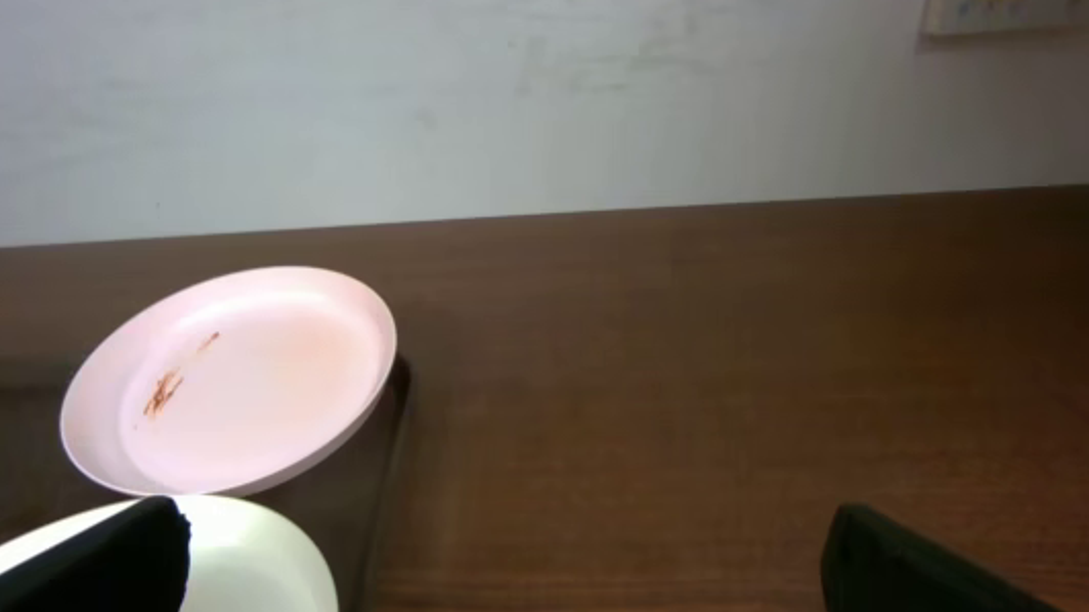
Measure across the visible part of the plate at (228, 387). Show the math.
Real size: about 18.0 cm
Edges: (72, 381), (383, 381)
Size in pixels = 383 - 72 = 311 px
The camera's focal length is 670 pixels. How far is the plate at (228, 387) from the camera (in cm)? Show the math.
Distance = focal length * real size / size in pixels = 670 * 18.0 / 311 = 38.8 cm
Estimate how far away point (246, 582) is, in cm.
27.9
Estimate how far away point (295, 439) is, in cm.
36.2
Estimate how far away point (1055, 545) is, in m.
0.28
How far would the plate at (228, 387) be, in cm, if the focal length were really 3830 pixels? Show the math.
Distance = focal length * real size / size in pixels = 3830 * 18.0 / 311 = 221.7 cm
